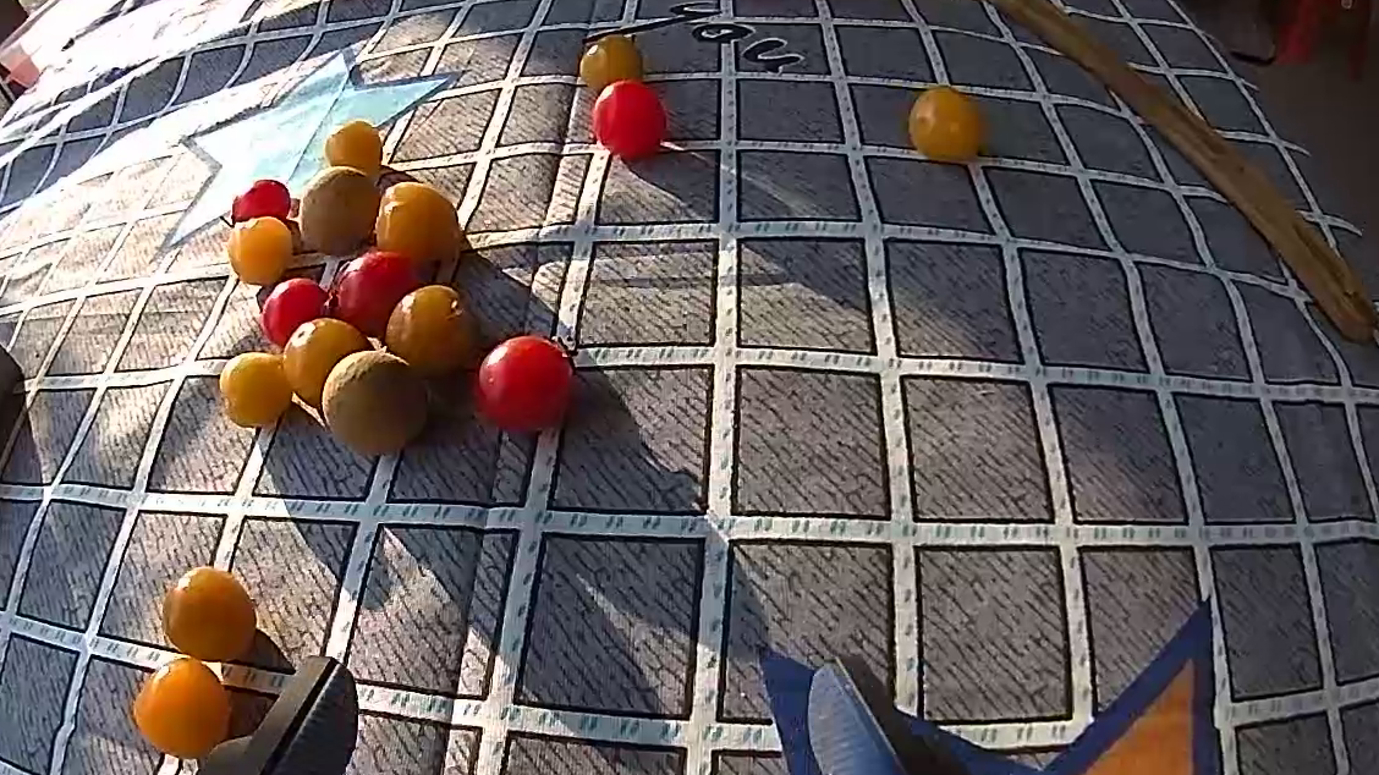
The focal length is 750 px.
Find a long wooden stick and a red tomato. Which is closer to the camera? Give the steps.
Long wooden stick: at (1029, 6), depth ≈ 23.1 cm
Red tomato: at (527, 375), depth ≈ 16.1 cm
Comparison: 16.1 < 23.1
Answer: red tomato
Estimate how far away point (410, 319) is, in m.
0.172
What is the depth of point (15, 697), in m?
0.162
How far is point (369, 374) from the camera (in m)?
0.159
